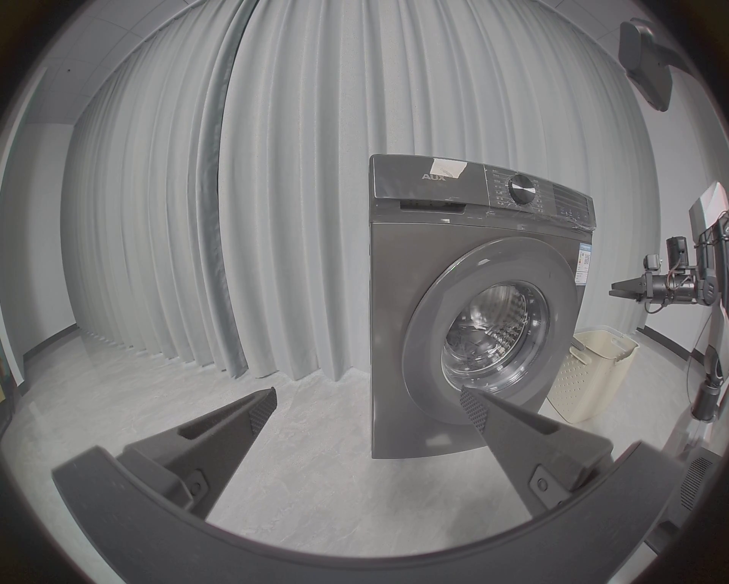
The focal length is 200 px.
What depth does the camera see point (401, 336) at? 389mm
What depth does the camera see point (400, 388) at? 427mm
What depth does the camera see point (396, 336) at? 390mm
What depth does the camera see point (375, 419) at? 461mm
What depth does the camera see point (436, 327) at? 353mm
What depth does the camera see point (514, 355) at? 467mm
